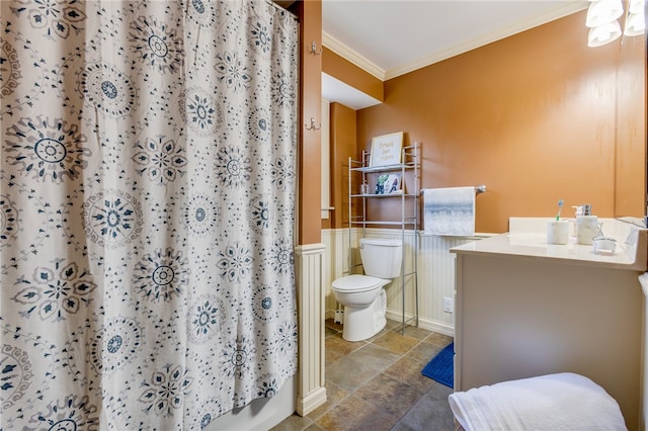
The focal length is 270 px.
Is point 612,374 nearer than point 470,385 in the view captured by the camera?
Yes

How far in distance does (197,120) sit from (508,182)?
218 centimetres

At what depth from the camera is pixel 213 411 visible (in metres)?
1.12

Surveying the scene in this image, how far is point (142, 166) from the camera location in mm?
962

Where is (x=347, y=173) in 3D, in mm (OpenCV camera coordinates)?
(254, -449, 2881)

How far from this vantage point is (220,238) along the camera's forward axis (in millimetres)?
1160

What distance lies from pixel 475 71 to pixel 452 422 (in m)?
2.48

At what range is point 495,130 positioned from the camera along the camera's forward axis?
2.13 metres

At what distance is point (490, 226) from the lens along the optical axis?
2174mm

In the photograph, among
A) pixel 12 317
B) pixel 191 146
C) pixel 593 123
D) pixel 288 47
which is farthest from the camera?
pixel 593 123

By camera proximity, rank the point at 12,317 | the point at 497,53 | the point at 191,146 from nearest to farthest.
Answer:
the point at 12,317 < the point at 191,146 < the point at 497,53

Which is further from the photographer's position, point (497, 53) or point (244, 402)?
point (497, 53)

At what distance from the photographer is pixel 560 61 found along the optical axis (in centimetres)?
188

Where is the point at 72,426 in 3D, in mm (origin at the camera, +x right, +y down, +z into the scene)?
(-771, 647, 826)

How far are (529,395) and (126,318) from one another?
1246 millimetres

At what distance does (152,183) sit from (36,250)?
361 mm

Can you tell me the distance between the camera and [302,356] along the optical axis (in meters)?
1.44

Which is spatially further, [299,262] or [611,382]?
[299,262]

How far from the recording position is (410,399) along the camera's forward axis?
154 centimetres

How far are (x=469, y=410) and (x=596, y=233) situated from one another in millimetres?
1048

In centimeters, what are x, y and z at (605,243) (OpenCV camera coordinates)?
(98, 10, 93)

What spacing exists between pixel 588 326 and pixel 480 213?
1.46 m

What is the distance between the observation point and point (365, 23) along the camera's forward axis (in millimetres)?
2029
